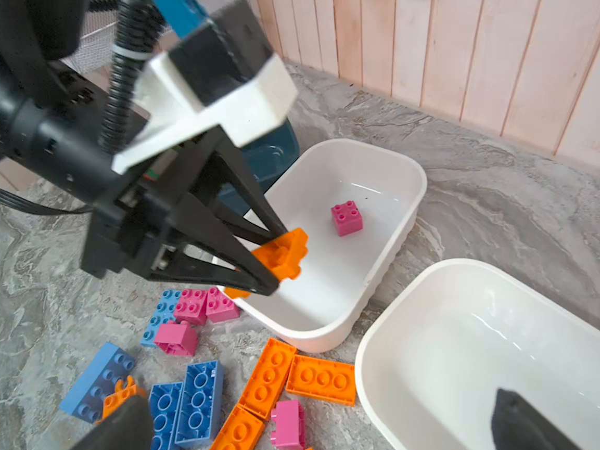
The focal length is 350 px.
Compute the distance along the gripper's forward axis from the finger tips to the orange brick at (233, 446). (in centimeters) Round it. 12 cm
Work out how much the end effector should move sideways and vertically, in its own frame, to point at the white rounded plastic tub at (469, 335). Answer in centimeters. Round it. right 15 cm, down 16 cm
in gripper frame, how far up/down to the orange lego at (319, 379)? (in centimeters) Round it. down 19 cm
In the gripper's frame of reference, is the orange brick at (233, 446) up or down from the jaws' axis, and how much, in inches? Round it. down 8 in
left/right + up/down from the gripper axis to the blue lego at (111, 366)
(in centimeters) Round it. left 21 cm, down 20 cm
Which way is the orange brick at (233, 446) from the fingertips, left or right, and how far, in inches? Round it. left 3 in
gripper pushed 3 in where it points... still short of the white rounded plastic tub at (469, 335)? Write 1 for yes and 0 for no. 1
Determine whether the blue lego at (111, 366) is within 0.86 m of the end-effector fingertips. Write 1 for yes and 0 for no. 1
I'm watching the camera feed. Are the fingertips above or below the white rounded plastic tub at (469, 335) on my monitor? below
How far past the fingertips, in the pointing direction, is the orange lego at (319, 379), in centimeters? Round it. 17 cm
